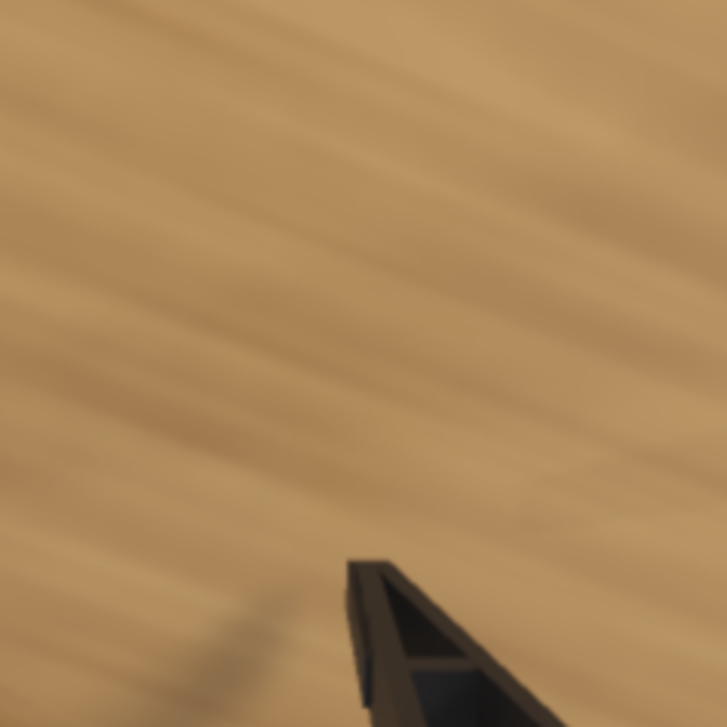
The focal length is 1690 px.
the spot at (694,427) distance from viewpoint: 0.158m
depth reading for the spot at (50,654): 0.159m
the spot at (16,188) z distance from camera: 0.143m
depth reading for the spot at (397,115): 0.145m
distance camera to the spot at (489,332): 0.153m
measured depth of the spot at (268,19): 0.141m
distance from camera to the spot at (504,75): 0.145m
the spot at (397,115)–the spot at (50,654) distance: 0.060m
